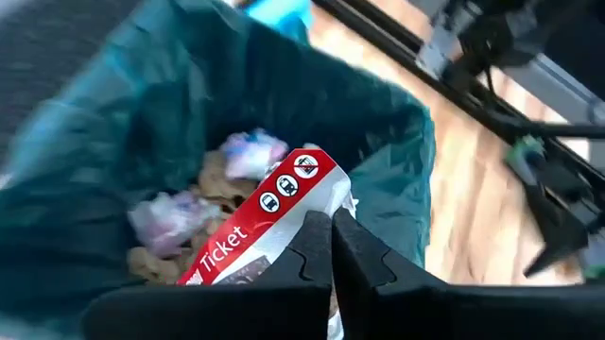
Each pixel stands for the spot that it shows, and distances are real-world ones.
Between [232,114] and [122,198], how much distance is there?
0.10 metres

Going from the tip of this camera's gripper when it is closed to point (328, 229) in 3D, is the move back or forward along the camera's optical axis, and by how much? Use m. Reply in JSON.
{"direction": "back", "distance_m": 0.022}

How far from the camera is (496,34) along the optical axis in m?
0.46

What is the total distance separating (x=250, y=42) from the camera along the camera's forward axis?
0.20 m

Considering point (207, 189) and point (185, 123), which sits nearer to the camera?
point (185, 123)

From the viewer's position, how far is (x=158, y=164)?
0.649 feet

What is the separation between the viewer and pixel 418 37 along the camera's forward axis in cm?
59.9

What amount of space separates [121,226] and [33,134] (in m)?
0.07

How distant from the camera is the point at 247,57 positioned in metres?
0.21

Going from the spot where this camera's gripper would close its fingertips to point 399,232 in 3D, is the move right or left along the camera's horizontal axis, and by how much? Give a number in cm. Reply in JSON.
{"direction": "right", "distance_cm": 4.1}

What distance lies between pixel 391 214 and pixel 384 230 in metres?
0.01

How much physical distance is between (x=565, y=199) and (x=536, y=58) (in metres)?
0.26

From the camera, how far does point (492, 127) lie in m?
0.59

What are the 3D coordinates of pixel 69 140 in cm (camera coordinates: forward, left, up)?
(13.7, 10.6, 1.5)

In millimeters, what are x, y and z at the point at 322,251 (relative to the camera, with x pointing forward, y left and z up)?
(73, -4, -19)

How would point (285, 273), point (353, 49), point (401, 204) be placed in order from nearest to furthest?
point (285, 273)
point (401, 204)
point (353, 49)

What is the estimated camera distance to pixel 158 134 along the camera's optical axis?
0.18m

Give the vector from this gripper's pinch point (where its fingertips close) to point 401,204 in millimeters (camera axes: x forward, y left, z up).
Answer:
(64, -44, 1)

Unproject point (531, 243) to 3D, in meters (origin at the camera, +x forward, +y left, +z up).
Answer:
(0.518, -0.388, -0.121)

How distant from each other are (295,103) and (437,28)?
21.21 inches

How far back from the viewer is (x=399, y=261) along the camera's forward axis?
0.226 ft

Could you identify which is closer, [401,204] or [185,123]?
[401,204]

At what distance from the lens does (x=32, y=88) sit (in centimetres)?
54.7

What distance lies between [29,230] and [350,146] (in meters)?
0.20

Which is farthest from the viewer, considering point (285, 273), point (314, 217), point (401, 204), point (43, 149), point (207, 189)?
point (207, 189)

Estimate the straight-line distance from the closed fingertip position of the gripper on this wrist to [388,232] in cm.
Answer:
6.8

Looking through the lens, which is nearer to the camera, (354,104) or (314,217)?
(314,217)
